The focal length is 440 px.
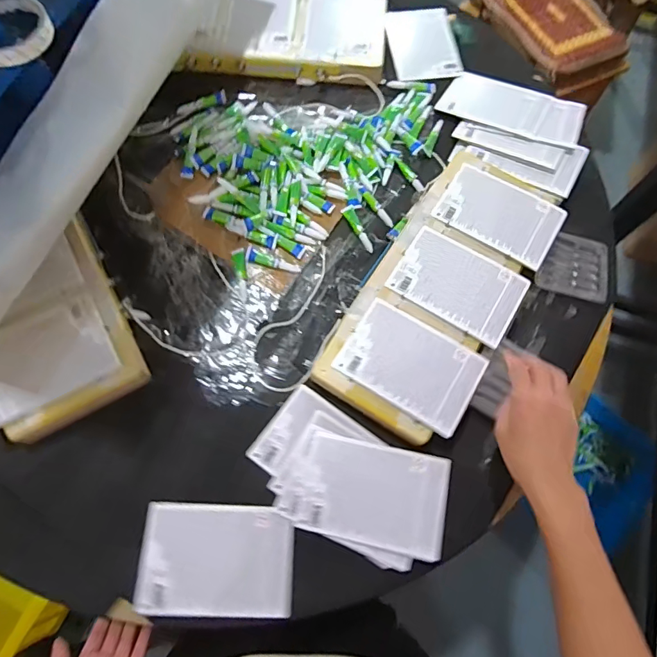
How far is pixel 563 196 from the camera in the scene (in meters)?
0.670

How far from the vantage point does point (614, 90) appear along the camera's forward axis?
176.8 centimetres

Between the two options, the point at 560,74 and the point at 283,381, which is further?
the point at 560,74

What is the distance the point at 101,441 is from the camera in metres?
0.559

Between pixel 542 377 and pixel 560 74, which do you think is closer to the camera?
pixel 542 377

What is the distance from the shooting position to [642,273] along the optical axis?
4.978 feet

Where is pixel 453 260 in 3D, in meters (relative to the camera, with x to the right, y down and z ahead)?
(0.176, -0.096, 0.622)

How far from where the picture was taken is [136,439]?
0.566 m

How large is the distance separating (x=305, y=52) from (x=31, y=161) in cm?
46.3

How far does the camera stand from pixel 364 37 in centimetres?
77.7

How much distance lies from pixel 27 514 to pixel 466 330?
615 millimetres

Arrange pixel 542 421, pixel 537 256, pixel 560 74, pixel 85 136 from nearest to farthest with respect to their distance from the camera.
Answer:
1. pixel 542 421
2. pixel 85 136
3. pixel 537 256
4. pixel 560 74

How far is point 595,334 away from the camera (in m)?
0.642

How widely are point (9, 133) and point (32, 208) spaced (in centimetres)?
9.2

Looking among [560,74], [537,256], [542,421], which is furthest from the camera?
[560,74]

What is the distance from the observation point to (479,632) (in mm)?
1178

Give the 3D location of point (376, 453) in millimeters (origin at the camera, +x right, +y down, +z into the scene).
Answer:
(60, 156, 553)

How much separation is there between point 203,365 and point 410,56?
0.649 metres

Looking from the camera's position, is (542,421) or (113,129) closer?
(542,421)

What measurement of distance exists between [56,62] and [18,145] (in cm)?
11.4

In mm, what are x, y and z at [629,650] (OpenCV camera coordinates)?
(233, 249, 342)

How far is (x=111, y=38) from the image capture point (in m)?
0.542

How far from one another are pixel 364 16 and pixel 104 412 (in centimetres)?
77.9
